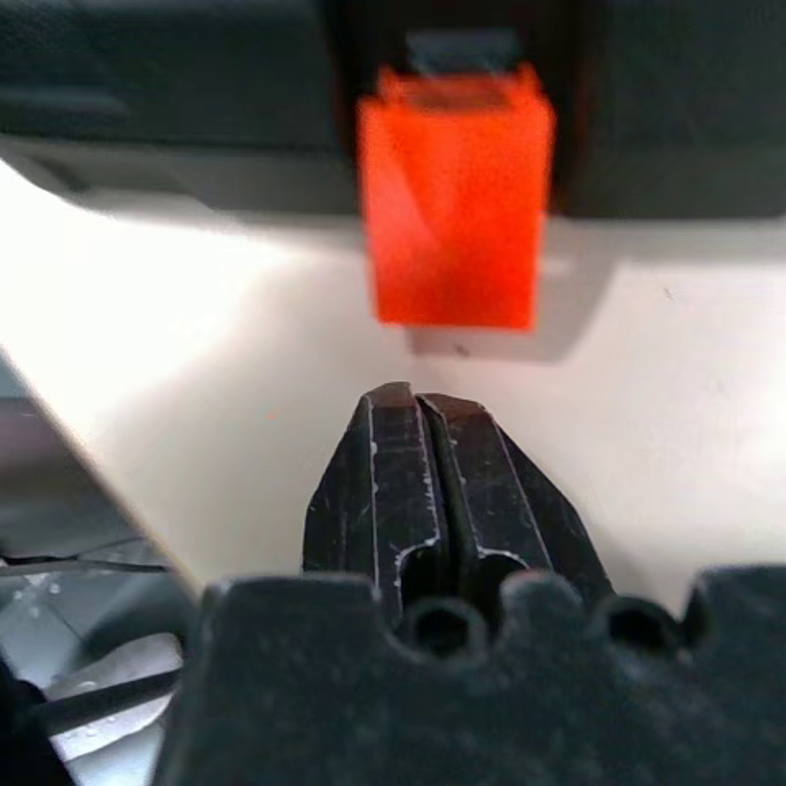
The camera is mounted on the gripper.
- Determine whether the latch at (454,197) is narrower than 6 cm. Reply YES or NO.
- YES
